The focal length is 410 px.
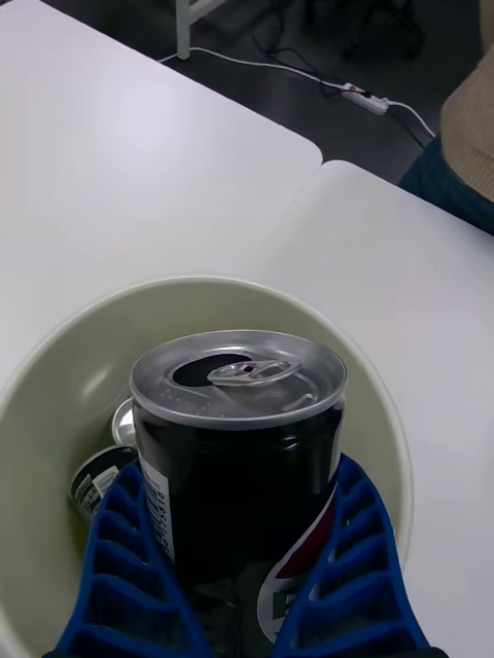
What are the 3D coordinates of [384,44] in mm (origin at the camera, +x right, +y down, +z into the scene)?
(751, -1554, 2170)

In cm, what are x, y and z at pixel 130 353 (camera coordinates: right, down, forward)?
(-7.9, 1.5, 27.5)

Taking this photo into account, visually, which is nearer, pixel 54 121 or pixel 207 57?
pixel 54 121

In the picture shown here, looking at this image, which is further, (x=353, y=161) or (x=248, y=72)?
(x=248, y=72)

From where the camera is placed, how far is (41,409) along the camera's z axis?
0.747 ft

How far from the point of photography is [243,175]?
58.0 centimetres

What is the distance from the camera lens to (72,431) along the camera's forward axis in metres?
0.27

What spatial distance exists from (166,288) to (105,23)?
248.9 centimetres

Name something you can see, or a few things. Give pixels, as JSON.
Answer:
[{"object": "can", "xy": [241, 451]}]

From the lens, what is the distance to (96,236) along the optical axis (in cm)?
50.7

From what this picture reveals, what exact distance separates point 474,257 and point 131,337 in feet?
1.68

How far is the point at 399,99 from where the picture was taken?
1.99m

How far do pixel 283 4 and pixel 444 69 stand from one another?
968mm

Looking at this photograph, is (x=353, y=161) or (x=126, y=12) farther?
(x=126, y=12)

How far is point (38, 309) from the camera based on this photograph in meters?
0.46

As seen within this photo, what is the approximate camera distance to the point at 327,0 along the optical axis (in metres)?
2.30

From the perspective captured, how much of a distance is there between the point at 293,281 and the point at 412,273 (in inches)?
6.49

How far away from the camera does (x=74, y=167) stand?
54.7cm
